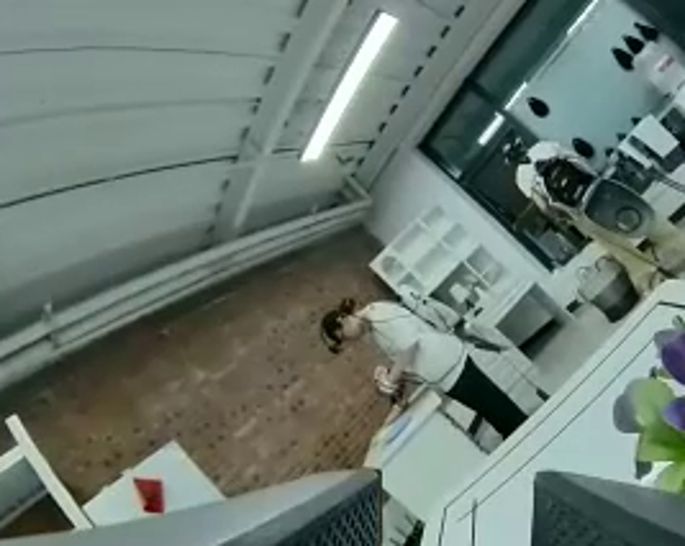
Depth estimate for the surface at (x=350, y=178), please.
1: 14.1 feet 2: 29.3 feet
1: 14.1 feet
what depth is the surface at (x=247, y=3) at
1: 4.4 feet 2: 6.3 feet 3: 2.2 feet 4: 3.1 feet
2: 6.3 feet
How far from the camera would you say the surface at (x=593, y=255) is?
1: 10.3 feet 2: 20.0 feet
1: 10.3 feet
Between the surface at (x=327, y=365) and the surface at (x=416, y=188), what's closest to the camera?
1: the surface at (x=327, y=365) 2: the surface at (x=416, y=188)
1: the surface at (x=327, y=365)
What's the range from the camera to the surface at (x=170, y=388)?
1: 14.5 feet 2: 8.2 feet
2: 8.2 feet
